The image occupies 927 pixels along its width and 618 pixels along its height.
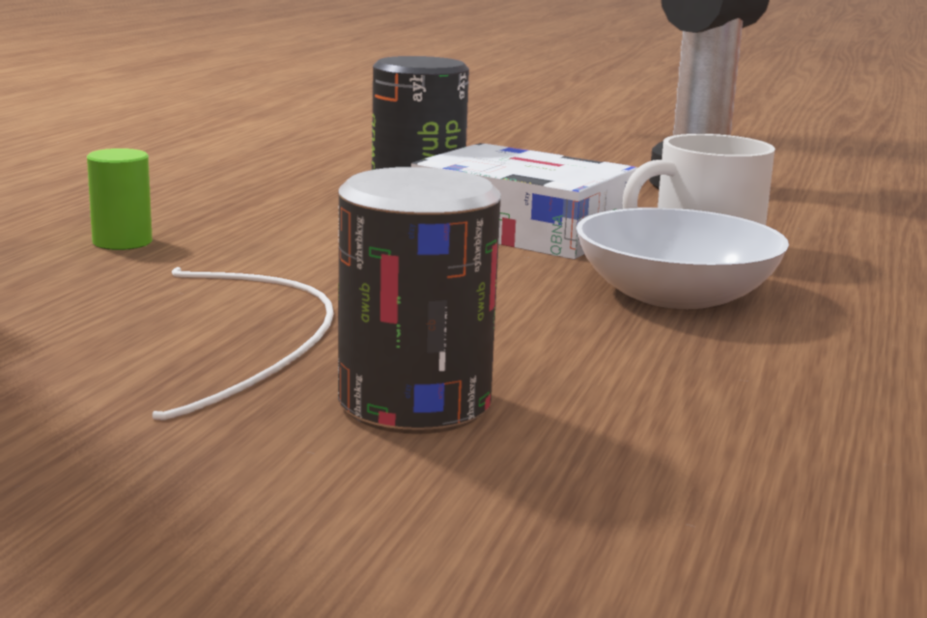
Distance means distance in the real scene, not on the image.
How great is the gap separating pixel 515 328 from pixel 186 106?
758 millimetres

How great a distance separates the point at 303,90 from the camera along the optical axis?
148.4 centimetres

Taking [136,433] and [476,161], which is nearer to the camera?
[136,433]

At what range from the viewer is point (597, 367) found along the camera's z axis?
0.657m

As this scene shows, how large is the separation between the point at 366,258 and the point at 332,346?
0.450 feet

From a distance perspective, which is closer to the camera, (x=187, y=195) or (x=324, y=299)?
(x=324, y=299)

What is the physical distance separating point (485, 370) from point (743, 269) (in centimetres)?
21.2

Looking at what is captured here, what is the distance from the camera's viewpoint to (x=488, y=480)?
0.528 m

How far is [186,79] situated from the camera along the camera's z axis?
152.9 cm

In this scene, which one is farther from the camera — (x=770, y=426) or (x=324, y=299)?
(x=324, y=299)

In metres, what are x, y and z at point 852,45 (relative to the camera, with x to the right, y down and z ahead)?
(0.673, -0.456, 2.147)

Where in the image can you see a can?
[416, 297]

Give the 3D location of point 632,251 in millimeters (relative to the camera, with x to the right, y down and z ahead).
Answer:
(111, -38, 816)

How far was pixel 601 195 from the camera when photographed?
2.829 feet

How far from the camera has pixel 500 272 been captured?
0.812 meters

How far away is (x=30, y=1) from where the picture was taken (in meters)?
2.360

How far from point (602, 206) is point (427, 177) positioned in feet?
1.023

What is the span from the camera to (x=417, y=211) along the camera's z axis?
53.1 centimetres
